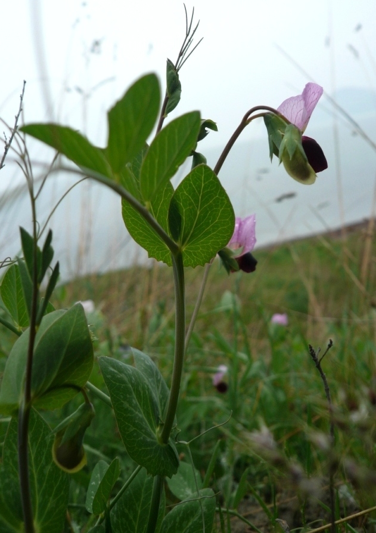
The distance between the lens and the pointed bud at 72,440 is 8.7 in.
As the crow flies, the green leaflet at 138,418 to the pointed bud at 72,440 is 1.2 in.
